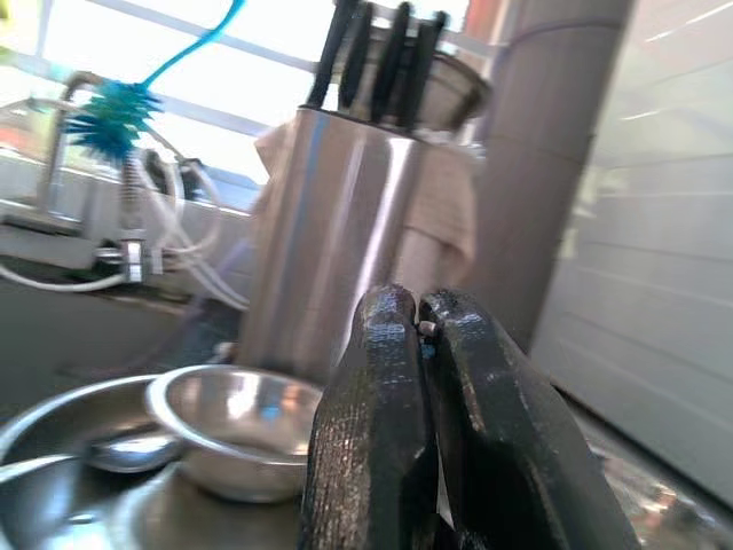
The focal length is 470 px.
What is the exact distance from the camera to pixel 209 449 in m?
0.225

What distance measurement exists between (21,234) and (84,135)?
225 millimetres

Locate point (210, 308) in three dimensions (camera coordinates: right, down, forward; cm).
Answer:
(-19.0, 4.8, 56.0)

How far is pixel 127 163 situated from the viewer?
1.428 feet

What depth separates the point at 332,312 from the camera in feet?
1.141

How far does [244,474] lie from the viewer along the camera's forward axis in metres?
0.233

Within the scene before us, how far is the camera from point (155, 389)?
240mm

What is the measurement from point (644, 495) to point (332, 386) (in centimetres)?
30.5

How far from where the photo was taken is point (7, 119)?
55.1 cm

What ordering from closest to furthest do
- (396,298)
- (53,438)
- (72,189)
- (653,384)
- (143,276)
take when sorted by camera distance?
(396,298) → (53,438) → (653,384) → (143,276) → (72,189)

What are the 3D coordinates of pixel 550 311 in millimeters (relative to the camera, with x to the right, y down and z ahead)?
(213, 48, 529)

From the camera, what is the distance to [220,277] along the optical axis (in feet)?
1.907

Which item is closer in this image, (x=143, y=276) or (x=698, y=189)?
(x=698, y=189)

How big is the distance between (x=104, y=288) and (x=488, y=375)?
1.970 feet

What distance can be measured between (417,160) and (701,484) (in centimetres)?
31.3

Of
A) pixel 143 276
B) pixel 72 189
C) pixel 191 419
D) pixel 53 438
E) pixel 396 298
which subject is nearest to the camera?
pixel 396 298

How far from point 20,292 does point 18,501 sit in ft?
1.440

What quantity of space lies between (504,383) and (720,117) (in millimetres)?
450

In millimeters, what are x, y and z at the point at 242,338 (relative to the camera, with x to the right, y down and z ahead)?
(-95, 53, 353)

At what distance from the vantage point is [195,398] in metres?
0.265

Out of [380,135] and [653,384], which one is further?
[653,384]

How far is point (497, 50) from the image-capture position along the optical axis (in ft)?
2.252

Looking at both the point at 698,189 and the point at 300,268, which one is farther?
the point at 698,189
